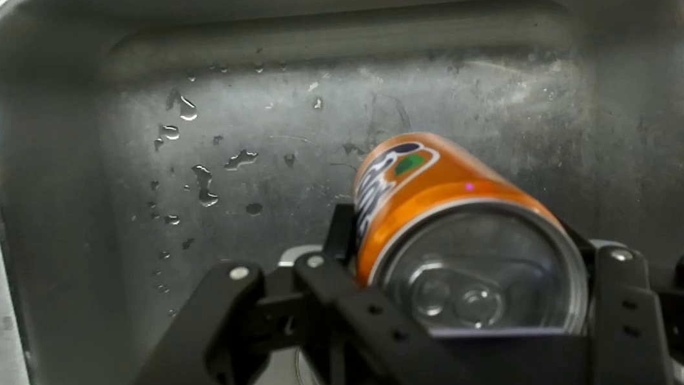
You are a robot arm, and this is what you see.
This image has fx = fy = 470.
Between the spot at pixel 160,379 and the spot at pixel 83,42, the one closer to the camera is the spot at pixel 160,379.
Straight-line distance, the spot at pixel 161,206 to the spot at pixel 640,108: 33.3 cm.
Looking through the camera, the spot at pixel 161,206 is about 37.0 cm away.
Relative to the camera, the spot at pixel 640,108 sits at a depth of 26.0 cm.
A straight line from the spot at pixel 194,108 to the spot at pixel 381,48 would be 14.7 cm long.
Measured from the camera, the farther of the spot at pixel 336,263 and the spot at pixel 194,108 is the spot at pixel 194,108.
The distance between the lens and the spot at pixel 381,48 is 33.4 cm.
The vector from the spot at pixel 83,42 to the spot at pixel 336,263 has a length of 26.1 cm.
